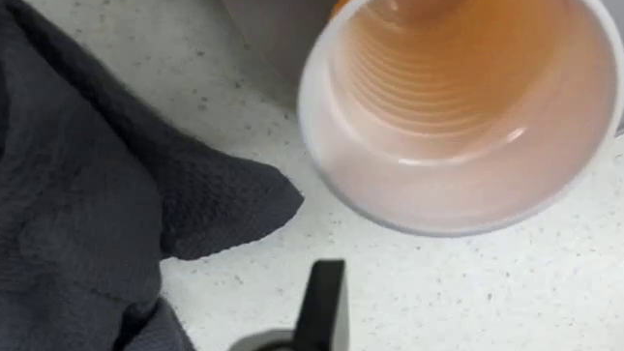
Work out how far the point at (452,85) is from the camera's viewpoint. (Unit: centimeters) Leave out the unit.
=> 27
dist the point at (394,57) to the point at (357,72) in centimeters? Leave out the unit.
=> 4
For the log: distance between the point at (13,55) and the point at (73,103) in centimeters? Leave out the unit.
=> 3
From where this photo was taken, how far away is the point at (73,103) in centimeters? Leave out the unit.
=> 29
